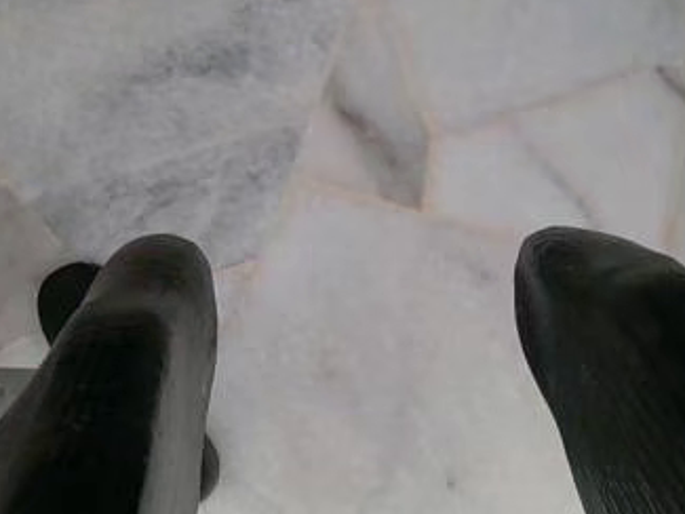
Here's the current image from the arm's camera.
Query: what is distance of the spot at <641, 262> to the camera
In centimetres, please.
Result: Roughly 8.4 cm from the viewpoint.
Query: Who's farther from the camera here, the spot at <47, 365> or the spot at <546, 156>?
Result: The more distant is the spot at <546, 156>.
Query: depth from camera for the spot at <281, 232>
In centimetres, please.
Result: 64.8 cm or so.
